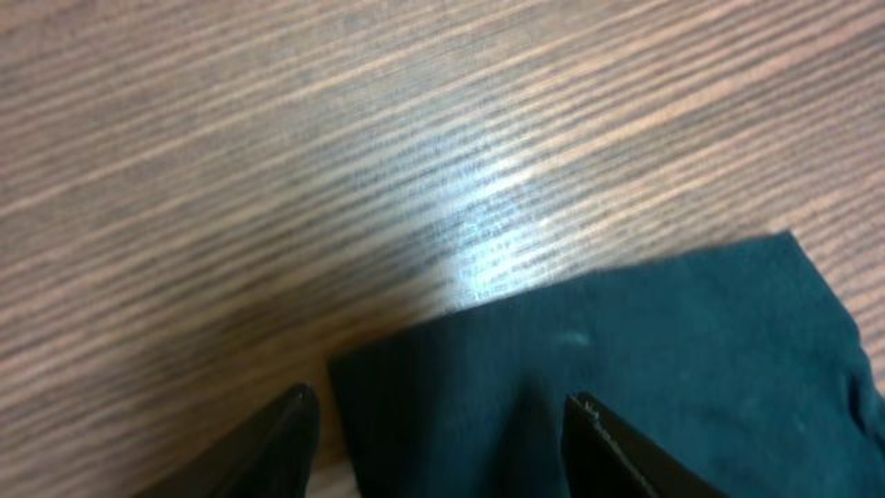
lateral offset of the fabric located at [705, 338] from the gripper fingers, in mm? It comes to 72 mm right.
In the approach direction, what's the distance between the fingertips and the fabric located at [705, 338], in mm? Looks like 27 mm.
